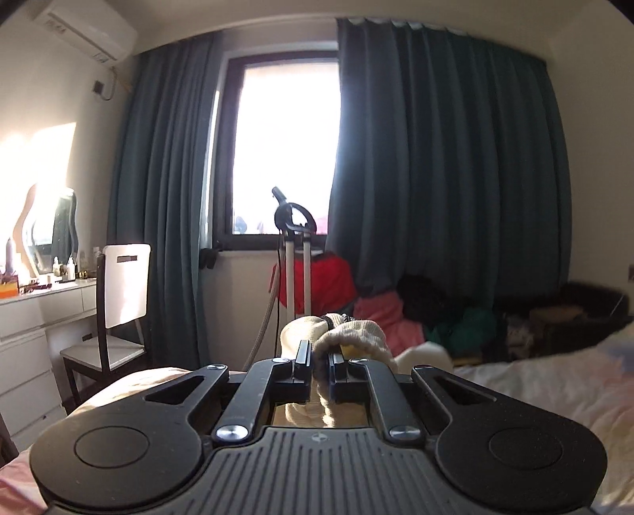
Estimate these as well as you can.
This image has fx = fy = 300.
**Question:** How far from the camera would you say the point at x=267, y=63 is? In meters, please. No need to be exact.
**Answer:** The depth at the point at x=267, y=63 is 1.5 m.

**Question:** How far is the point at x=508, y=75 from where the picture was taken? In meters, please. No need to be exact.
**Answer:** Relative to the camera, the point at x=508, y=75 sits at a depth of 1.2 m.

**Question:** Say the depth of the point at x=278, y=112. In meters, please. No need to be exact.
**Answer:** Relative to the camera, the point at x=278, y=112 sits at a depth of 1.6 m.

**Question:** Need depth of the point at x=152, y=198 from the camera. In meters, please. No need to be exact.
**Answer:** The depth of the point at x=152, y=198 is 1.5 m.

**Question:** How far does the camera sit from the point at x=148, y=159? In meters, please. No need to be exact.
**Answer:** The point at x=148, y=159 is at a depth of 1.5 m.

**Question:** I'd like the distance from the camera to the point at x=371, y=153. In meters, please. No need to be exact.
**Answer:** The point at x=371, y=153 lies at roughly 1.4 m from the camera.

**Question:** I'd like the distance from the camera to the point at x=503, y=275. In meters, please. No need to be exact.
**Answer:** The range from the camera to the point at x=503, y=275 is 1.4 m.

